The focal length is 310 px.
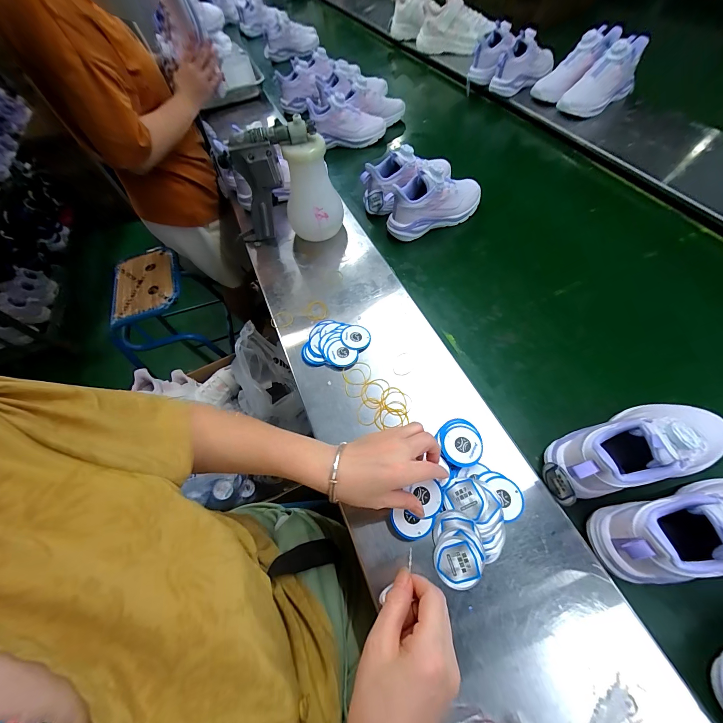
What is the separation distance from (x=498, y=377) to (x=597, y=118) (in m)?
0.764

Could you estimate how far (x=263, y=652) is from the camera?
0.225 m

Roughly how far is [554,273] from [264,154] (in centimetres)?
54.3

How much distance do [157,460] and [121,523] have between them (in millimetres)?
73

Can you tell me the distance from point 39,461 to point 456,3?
4.555ft

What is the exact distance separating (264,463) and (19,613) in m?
0.187

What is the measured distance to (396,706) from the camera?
0.201 meters

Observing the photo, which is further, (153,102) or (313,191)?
(153,102)

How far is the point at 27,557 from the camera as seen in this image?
0.502 ft

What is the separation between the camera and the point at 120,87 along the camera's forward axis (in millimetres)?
549

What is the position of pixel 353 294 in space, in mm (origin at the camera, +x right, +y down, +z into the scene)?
(-15, -122, 558)

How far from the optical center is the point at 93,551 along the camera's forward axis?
0.178m

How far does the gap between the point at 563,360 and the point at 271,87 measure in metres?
1.133

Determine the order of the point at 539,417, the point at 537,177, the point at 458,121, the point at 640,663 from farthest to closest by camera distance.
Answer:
the point at 458,121
the point at 537,177
the point at 539,417
the point at 640,663

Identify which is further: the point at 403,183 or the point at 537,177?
the point at 537,177

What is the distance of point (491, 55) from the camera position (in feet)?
2.667

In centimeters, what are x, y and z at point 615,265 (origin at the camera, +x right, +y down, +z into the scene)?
(47.1, -17.9, 56.8)

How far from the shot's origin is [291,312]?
0.547 meters

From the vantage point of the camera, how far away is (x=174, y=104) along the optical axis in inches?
23.94

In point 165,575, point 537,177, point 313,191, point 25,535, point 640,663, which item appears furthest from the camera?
point 537,177

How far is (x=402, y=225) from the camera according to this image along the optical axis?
2.041ft

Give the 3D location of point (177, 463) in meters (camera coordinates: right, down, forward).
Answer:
(-0.169, 0.094, 0.282)

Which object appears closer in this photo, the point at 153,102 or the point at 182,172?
the point at 153,102
